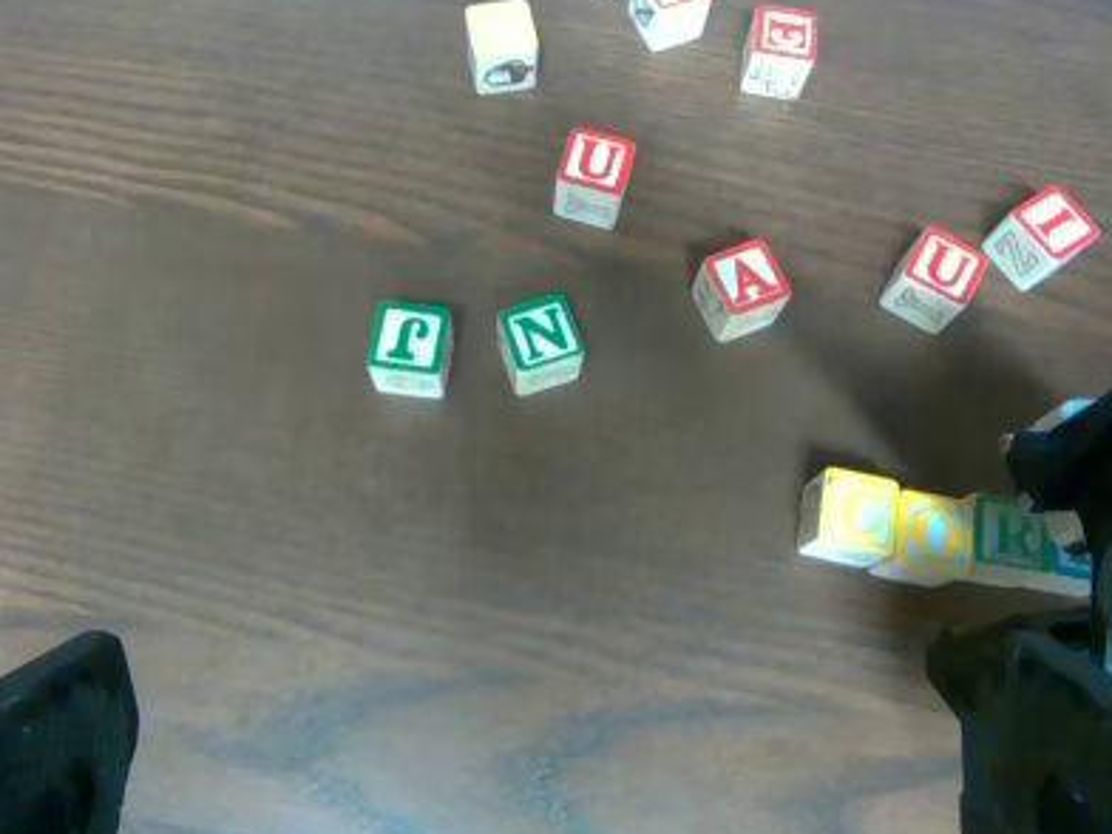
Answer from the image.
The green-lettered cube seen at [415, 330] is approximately 31 mm in width.
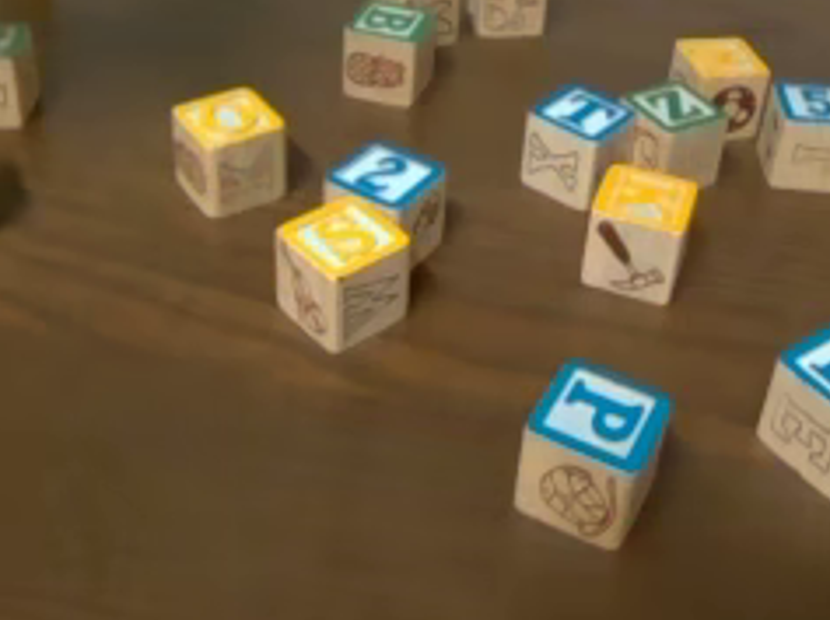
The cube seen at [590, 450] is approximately 33 mm in width.
